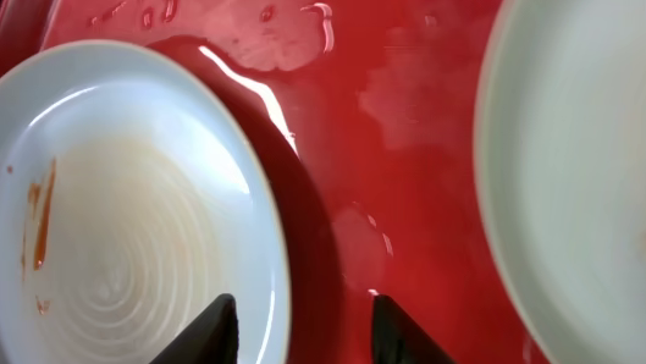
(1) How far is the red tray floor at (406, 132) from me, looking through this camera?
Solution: Approximately 135 millimeters
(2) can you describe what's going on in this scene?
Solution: two pale dishes sit on a shiny red surface with puddles and drops of liquid on it. the left one has reddish-brown streaks and a faint stain, while the right one is only partly in view. two dark gripper fingertips poke in from the bottom edge.
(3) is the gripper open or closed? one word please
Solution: open
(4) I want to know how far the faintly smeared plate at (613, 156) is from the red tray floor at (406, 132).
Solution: Approximately 59 millimeters
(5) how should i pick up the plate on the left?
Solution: grip it gently by a clean part of the rim, since it looks wet and could slip.
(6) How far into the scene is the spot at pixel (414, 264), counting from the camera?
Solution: Approximately 133 millimeters
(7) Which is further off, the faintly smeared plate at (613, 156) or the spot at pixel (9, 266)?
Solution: The spot at pixel (9, 266)
